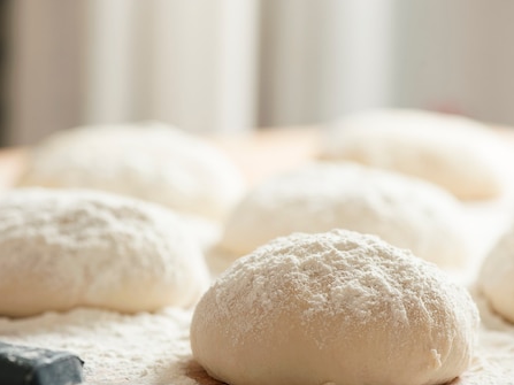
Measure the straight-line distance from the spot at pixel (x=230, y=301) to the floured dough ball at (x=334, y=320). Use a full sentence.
The direct distance between the spot at pixel (x=230, y=301) and the floured dough ball at (x=334, y=320) works out to 4.6 cm.

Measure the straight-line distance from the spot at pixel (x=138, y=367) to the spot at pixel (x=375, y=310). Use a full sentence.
The direct distance between the spot at pixel (x=138, y=367) and the spot at pixel (x=375, y=310) works out to 10.3 cm.

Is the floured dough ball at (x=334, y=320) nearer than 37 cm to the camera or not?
No.

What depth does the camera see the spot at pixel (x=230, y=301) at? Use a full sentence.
The camera is separated from the spot at pixel (x=230, y=301) by 63.8 cm.

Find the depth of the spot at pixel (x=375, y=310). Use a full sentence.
The estimated depth of the spot at pixel (x=375, y=310) from the camera is 62.1 cm.

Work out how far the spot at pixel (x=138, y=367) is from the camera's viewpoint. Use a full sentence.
From the lens, the spot at pixel (x=138, y=367) is about 66.0 cm away.

